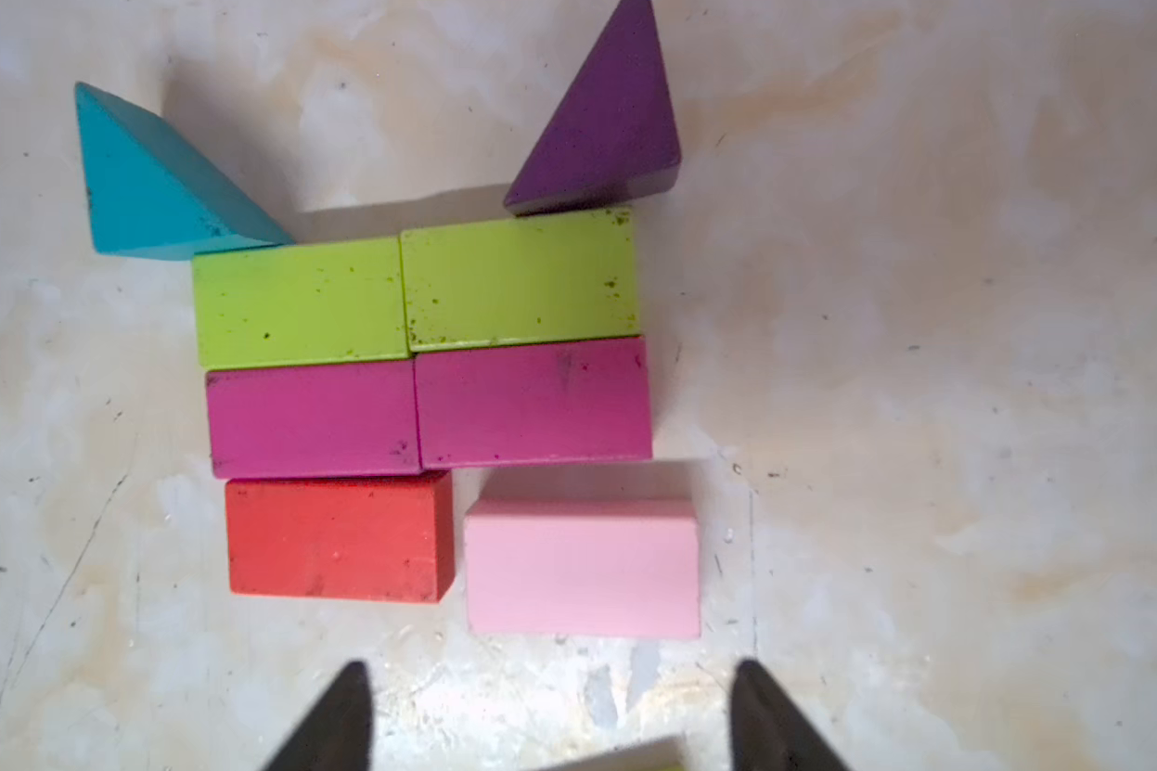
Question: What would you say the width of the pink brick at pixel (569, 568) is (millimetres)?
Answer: 32 mm.

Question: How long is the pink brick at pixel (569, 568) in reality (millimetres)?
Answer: 59 mm.

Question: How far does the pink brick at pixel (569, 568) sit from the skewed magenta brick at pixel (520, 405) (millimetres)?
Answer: 41 mm.

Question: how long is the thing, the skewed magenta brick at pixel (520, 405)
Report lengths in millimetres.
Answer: 60 mm.

